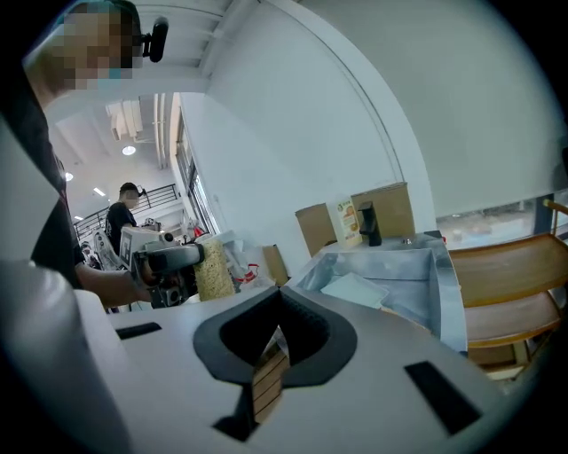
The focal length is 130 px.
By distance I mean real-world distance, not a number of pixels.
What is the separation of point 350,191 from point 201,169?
2202 mm

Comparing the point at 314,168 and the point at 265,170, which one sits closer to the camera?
the point at 314,168

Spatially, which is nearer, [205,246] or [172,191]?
[205,246]

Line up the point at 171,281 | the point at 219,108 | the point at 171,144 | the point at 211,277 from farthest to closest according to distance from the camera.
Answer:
the point at 171,144 → the point at 219,108 → the point at 171,281 → the point at 211,277

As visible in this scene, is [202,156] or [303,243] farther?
[202,156]

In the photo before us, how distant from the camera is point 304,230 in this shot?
0.837 m

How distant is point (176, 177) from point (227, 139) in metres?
5.289

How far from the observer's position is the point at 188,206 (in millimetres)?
4560

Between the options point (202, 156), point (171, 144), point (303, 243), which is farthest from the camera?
point (171, 144)

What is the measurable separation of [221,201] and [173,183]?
556.0 centimetres

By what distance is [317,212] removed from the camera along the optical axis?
72.0 cm

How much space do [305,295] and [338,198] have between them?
493 mm

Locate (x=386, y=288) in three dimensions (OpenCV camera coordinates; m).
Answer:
(0.375, 0.236, 0.382)

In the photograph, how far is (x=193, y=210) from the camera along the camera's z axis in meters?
4.620

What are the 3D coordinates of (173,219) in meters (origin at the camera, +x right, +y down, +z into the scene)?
(-4.736, -0.173, 4.864)

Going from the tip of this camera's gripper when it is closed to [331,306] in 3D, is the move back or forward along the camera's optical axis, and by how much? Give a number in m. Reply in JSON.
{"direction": "back", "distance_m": 0.036}

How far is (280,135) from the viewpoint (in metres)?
0.726

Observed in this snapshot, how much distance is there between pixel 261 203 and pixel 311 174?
525 millimetres

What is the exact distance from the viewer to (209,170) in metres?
1.652

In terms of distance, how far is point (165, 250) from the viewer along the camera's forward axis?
0.456ft

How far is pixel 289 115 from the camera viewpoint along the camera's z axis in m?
0.636

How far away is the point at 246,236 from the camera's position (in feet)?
4.870

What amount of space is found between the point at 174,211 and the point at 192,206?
4.217ft

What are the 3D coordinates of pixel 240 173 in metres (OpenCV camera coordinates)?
(-0.391, -0.462, 1.156)

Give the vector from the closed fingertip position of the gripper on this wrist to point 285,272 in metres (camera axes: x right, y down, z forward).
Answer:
(0.032, 0.395, 1.061)

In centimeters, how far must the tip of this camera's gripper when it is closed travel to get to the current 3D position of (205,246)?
10.8

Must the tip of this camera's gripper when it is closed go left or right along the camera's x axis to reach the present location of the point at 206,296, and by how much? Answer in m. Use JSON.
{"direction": "left", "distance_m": 0.094}
